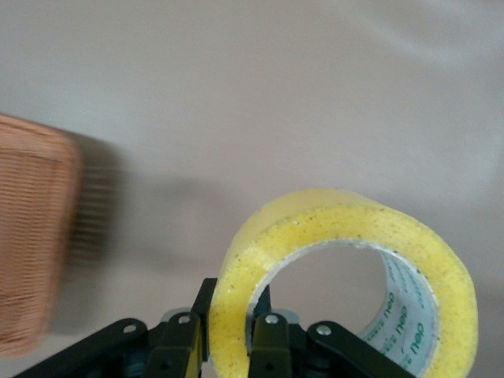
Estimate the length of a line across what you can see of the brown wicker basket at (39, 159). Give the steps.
True size ~ 22.0 cm
Edge pixels: (40, 125), (40, 339)
Size in the image = 339 - 125 = 214 px
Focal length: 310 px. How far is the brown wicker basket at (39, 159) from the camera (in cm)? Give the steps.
Distance from the camera = focal length * true size / size in the image = 310 * 22.0 / 214 = 31.9 cm
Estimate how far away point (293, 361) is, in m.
0.108
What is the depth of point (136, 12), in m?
0.350
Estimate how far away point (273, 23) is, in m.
0.359
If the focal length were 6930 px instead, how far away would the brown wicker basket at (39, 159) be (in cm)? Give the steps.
Distance from the camera = focal length * true size / size in the image = 6930 * 22.0 / 214 = 712.4 cm
